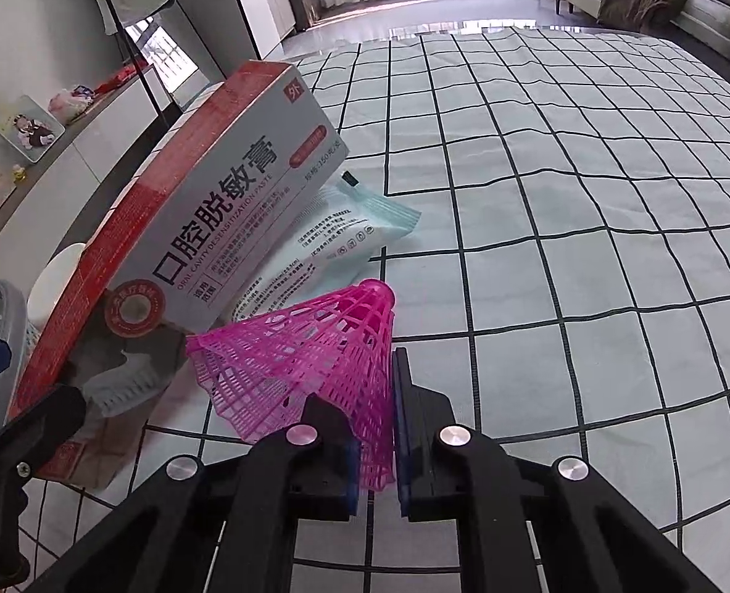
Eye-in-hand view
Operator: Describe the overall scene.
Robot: A table covered with a white cloth with a black grid pattern fills most of the view, with a robot-style gripper at the bottom edge holding a pink netted item. To the left are a red-and-white box with Chinese writing and a pale blue-and-white packet. A room with white cabinets and a shiny floor is visible in the background.
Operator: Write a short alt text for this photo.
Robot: A black gripper holds a pink plastic shuttlecock above a table with a white-and-black checked cloth.
Operator: So is the long red-and-grey cardboard toothpaste box near (175, 255) further from the camera than 20 centimetres, would you say? Return a boolean.
Robot: false
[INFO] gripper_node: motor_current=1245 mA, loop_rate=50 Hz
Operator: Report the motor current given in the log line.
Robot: The motor current is 1245 mA.
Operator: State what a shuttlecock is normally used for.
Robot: Playing badminton.
